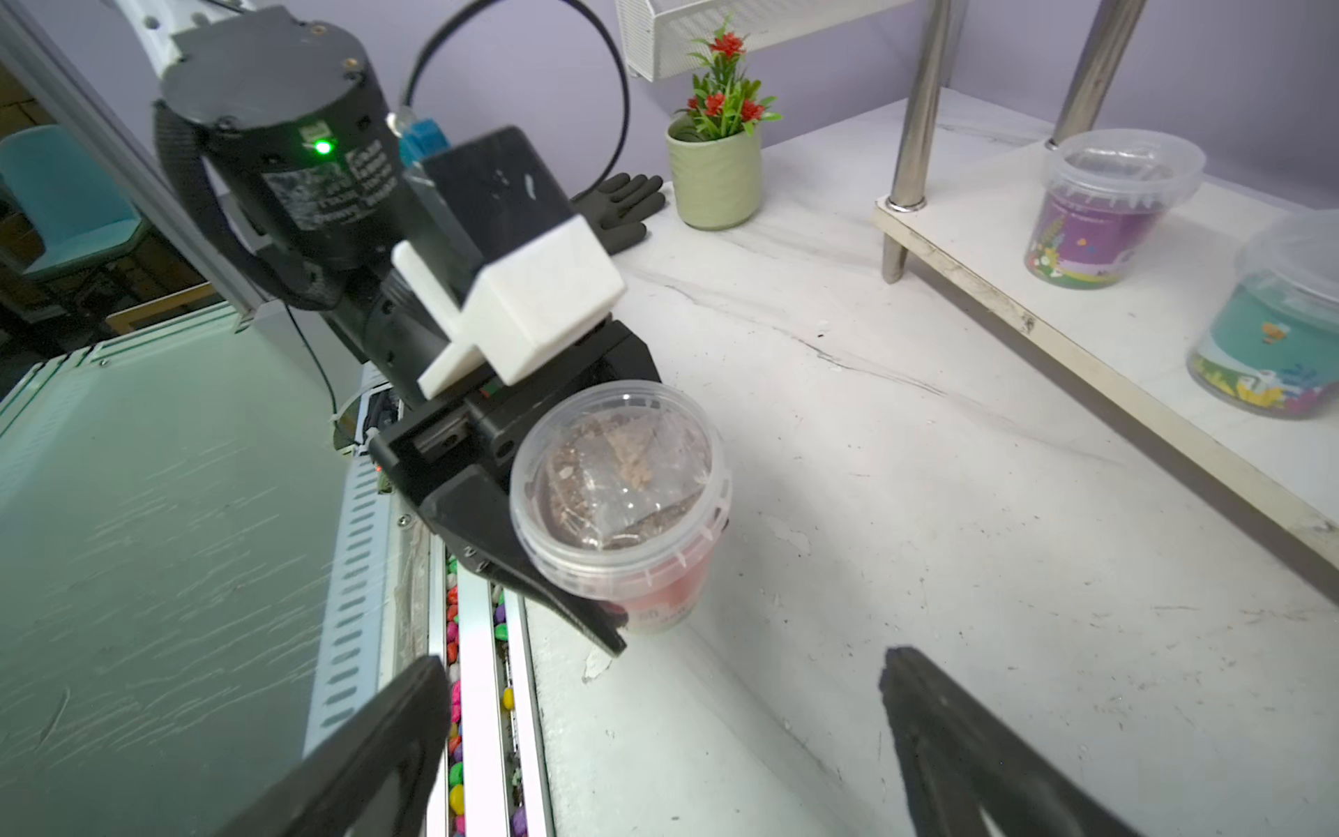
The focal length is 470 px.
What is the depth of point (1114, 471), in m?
0.284
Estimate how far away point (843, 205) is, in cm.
52.7
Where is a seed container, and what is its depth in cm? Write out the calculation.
Position in the image: (623, 492)
Edge pixels: (578, 595), (667, 386)
Span in the image = sqrt((667 - 578)^2 + (595 - 386)^2) = 227 px
True span ≈ 6.7 cm
Distance from the camera = focal length * true span / span in the image = 470 * 6.7 / 227 = 13.9 cm
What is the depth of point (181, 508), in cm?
39.9
